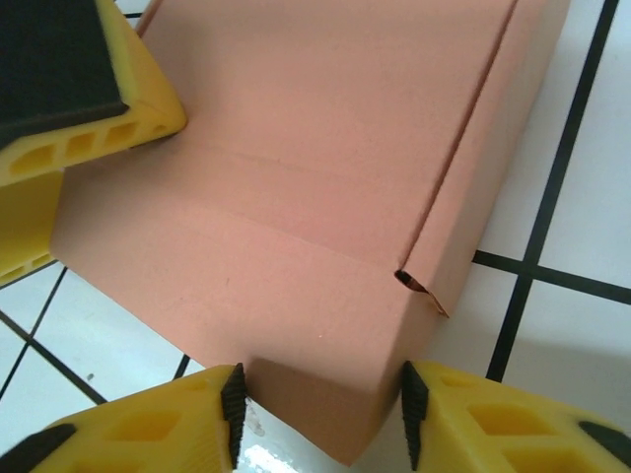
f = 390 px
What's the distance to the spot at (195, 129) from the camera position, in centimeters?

12.6 cm.

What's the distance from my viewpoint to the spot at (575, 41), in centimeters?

12.1 cm.

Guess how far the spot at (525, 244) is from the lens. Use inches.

4.3 in.

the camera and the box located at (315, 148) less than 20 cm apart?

Yes.

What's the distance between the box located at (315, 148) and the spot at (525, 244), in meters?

0.064 m.

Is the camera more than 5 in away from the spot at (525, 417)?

No.

